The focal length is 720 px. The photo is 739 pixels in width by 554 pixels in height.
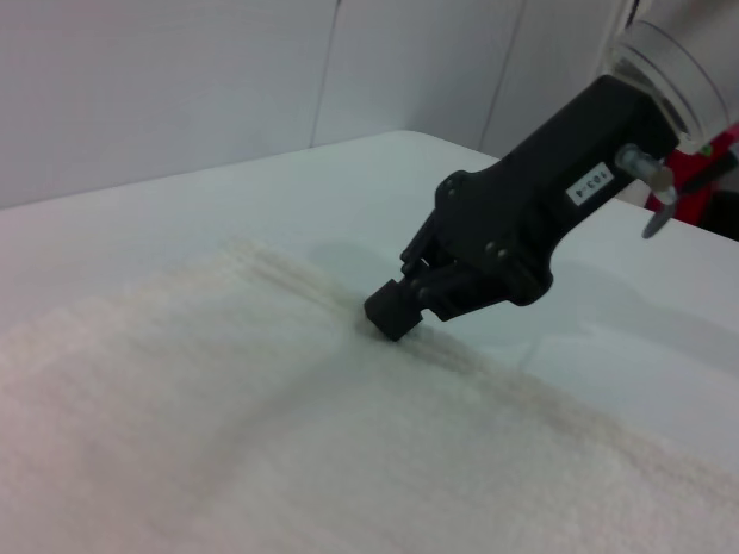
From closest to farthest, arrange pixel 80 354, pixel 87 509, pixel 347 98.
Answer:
1. pixel 87 509
2. pixel 80 354
3. pixel 347 98

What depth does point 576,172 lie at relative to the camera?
0.279 meters

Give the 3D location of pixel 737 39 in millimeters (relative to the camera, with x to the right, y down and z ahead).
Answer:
(129, -83, 259)

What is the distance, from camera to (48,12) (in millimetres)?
370

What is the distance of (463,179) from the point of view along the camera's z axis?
1.027 feet

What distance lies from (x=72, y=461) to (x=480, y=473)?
0.472ft

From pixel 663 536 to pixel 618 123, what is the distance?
0.497 ft

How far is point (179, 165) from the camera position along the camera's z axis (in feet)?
1.613

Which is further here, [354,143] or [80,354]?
[354,143]

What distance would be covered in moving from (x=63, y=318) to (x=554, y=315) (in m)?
0.262

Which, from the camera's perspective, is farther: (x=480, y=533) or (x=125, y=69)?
(x=125, y=69)

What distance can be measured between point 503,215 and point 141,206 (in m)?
0.246

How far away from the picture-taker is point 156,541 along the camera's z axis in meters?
0.215

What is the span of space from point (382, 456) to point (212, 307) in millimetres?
120

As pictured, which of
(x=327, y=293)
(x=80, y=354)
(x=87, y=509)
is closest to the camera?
(x=87, y=509)

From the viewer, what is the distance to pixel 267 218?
464 mm

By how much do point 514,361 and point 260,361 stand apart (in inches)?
5.03

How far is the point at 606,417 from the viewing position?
328 mm

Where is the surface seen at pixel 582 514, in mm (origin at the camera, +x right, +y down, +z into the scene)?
(77, 86, 265)

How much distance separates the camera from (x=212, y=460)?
0.250 meters

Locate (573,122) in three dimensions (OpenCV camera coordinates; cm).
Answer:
(8.0, -6.1, 28.7)

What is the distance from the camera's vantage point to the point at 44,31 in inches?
14.63

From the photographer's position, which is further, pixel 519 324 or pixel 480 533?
pixel 519 324
